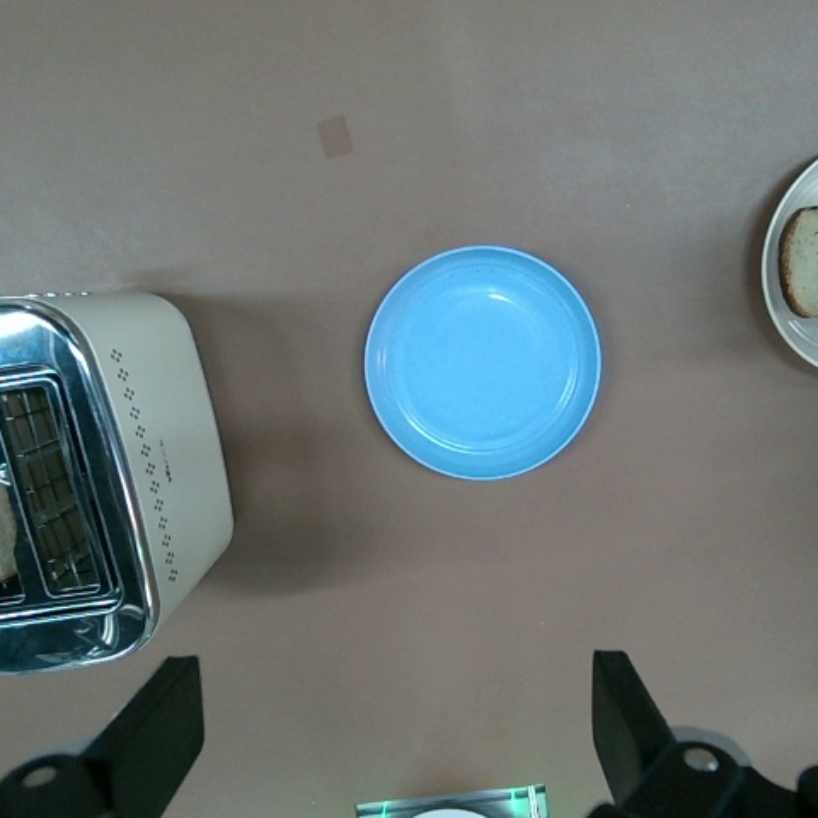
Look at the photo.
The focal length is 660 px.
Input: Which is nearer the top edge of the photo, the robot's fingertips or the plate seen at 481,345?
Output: The plate seen at 481,345
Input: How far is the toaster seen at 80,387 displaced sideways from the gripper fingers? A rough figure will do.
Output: Left 21cm
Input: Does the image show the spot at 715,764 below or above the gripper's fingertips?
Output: Below
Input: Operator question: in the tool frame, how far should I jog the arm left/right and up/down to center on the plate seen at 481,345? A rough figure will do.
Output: Right 4cm, then up 9cm
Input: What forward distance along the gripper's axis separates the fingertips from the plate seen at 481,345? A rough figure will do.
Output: 42cm
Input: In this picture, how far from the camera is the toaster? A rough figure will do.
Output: 41cm
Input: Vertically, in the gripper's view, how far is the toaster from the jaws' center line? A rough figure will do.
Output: Up 6cm
